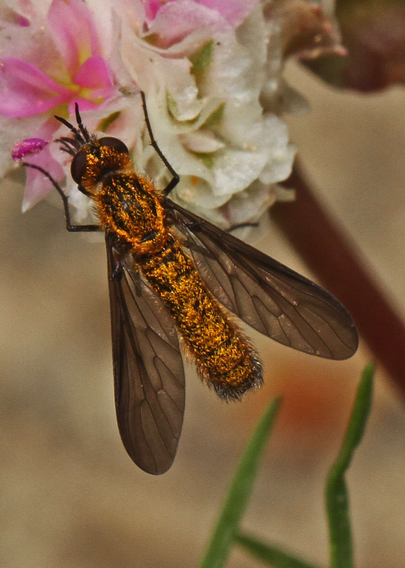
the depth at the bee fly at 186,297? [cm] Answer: Roughly 4 centimeters from the viewpoint.
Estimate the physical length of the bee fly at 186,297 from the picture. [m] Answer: It measures roughly 0.01 meters.
